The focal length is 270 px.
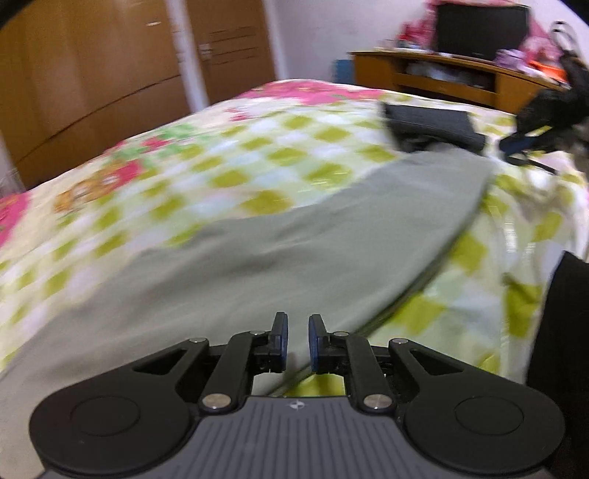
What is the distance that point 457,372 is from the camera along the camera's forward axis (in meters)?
0.07

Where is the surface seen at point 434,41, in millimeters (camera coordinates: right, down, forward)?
(884, -1356, 1181)

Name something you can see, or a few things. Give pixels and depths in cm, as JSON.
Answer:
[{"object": "checked bedspread", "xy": [236, 161], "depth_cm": 49.8}, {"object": "cluttered wooden desk", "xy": [448, 76], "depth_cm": 104.7}]

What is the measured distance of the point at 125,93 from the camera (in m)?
1.63

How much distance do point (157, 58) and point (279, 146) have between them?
211.2 centimetres

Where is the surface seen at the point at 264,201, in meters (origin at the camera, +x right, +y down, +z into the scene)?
(-0.042, -0.073, 0.369)

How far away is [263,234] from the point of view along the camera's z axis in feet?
0.96

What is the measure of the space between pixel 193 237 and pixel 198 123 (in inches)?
27.99

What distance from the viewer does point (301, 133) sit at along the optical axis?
1.766 ft

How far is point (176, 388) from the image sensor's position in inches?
2.45

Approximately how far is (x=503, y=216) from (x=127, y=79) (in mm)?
2494

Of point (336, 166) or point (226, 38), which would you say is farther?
point (226, 38)

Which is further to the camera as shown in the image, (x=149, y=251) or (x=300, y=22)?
(x=300, y=22)

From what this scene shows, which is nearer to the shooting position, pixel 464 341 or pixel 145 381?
pixel 145 381

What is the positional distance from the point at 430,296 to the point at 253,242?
0.18 m

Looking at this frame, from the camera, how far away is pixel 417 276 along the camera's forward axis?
227 mm

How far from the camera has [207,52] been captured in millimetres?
2234

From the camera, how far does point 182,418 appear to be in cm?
5.0
